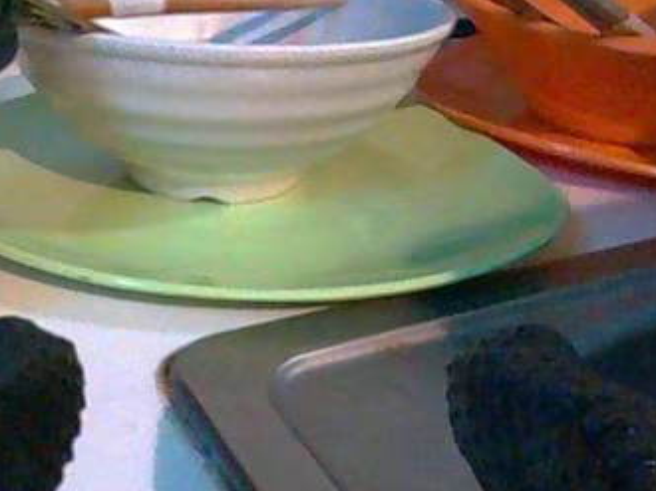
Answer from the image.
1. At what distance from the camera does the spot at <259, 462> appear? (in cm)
Approximately 16.9 cm
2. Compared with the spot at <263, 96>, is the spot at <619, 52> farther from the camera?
Yes
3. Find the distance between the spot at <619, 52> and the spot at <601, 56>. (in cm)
Approximately 0.7 cm
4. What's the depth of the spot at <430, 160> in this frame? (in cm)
Approximately 32.1 cm
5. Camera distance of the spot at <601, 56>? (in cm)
Approximately 32.7 cm
